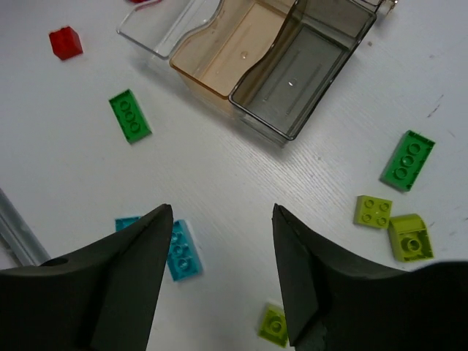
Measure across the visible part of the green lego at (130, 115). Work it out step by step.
Physical size ≈ 3.1 cm
Edge pixels: (118, 121), (140, 111)
Size in pixels = √((140 - 118)² + (121 - 111)²) = 24 px
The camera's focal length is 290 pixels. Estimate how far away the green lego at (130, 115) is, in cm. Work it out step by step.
Depth = focal length · physical size / size in pixels = 290 · 3.1 / 24 = 37.5 cm
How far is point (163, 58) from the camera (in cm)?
30.3
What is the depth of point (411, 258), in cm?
29.9
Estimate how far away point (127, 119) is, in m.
0.36
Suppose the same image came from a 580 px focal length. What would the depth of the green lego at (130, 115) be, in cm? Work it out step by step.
Depth = focal length · physical size / size in pixels = 580 · 3.1 / 24 = 74.9 cm
